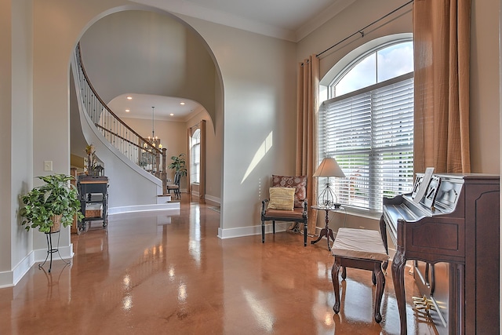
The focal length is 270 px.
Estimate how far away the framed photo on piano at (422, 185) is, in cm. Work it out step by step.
Endpoints: (432, 166), (415, 202)
Physical size ≈ 35.1 cm
Size in the image = √((432 − 415)² + (202 − 166)²) = 40 px
Depth = focal length × physical size ÷ size in the image = 270 × 35.1 ÷ 40 = 236.9 cm
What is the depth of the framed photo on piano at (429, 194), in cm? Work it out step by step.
Endpoints: (438, 176), (426, 207)
Physical size ≈ 26.5 cm
Size in the image = √((438 − 426)² + (207 − 176)²) = 33 px
Depth = focal length × physical size ÷ size in the image = 270 × 26.5 ÷ 33 = 216.8 cm
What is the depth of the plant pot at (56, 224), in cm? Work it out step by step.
Endpoints: (57, 214), (55, 232)
Physical size ≈ 22.2 cm
Size in the image = √((57 − 55)² + (232 − 214)²) = 18 px
Depth = focal length × physical size ÷ size in the image = 270 × 22.2 ÷ 18 = 333.0 cm
